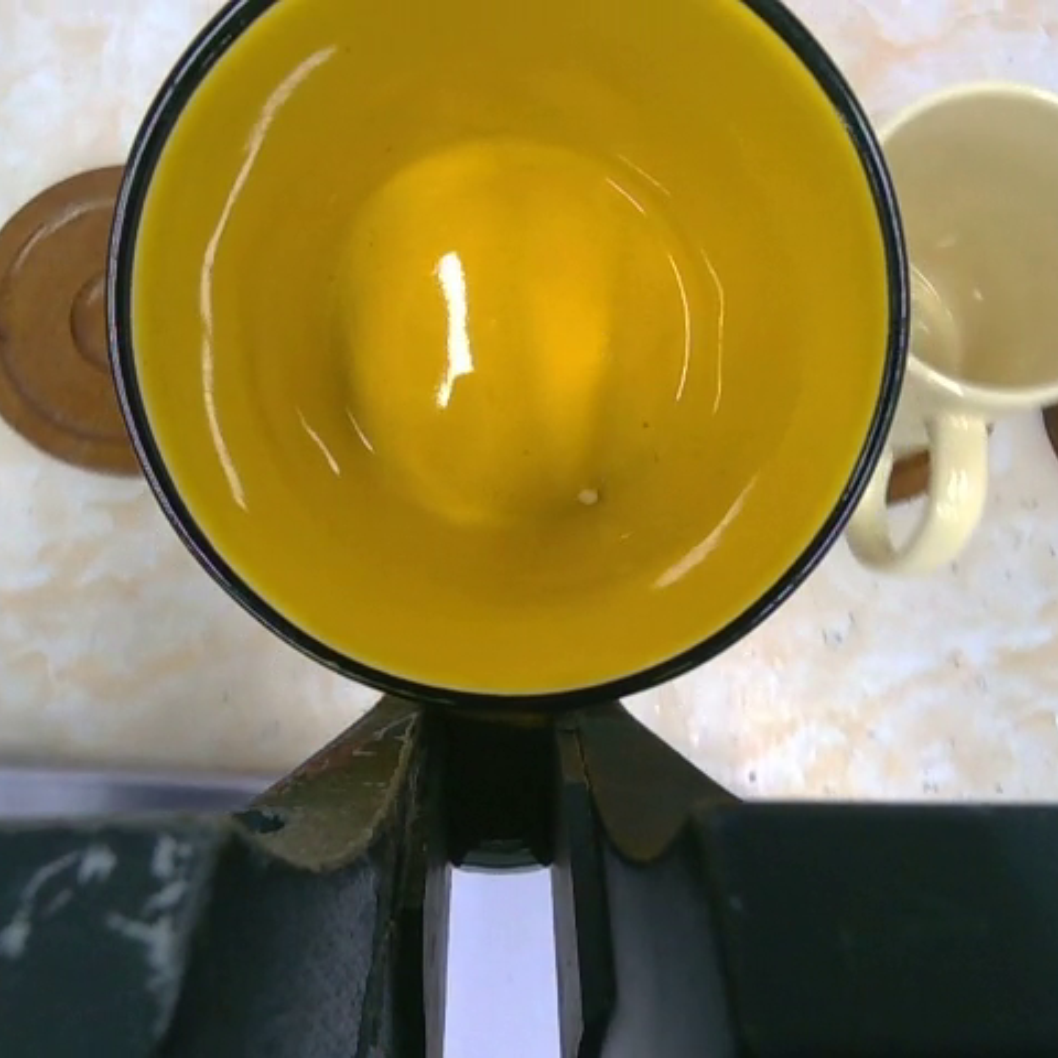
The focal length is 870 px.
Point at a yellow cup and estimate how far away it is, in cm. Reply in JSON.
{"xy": [510, 325], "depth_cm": 13.4}
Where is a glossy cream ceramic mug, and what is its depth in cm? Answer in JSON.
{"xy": [1032, 219], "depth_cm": 23.5}
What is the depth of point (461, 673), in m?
0.10
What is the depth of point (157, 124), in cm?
9.5
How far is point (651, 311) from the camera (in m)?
0.13
